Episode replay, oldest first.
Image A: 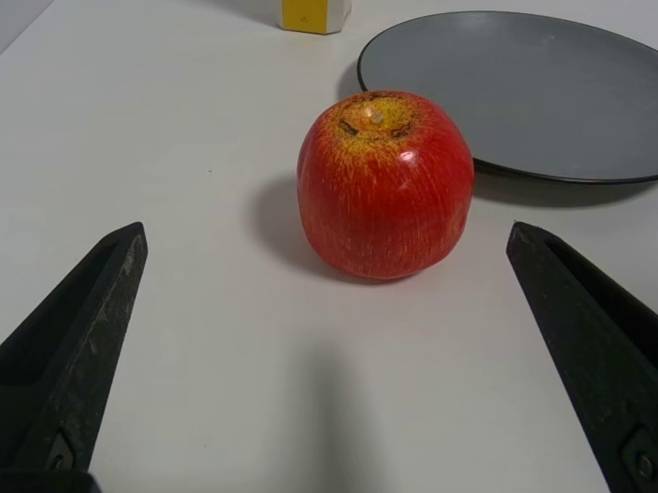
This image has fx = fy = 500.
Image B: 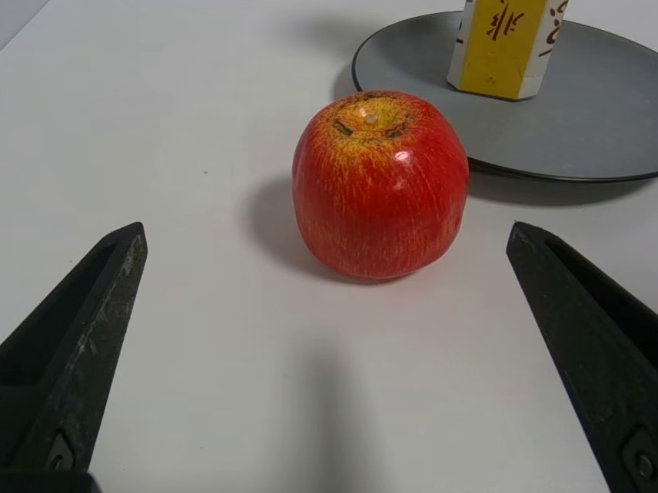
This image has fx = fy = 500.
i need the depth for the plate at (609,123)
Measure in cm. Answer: 31.1
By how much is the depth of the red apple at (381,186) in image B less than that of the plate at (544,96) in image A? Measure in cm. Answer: 14.7
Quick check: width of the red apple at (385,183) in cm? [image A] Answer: 7.2
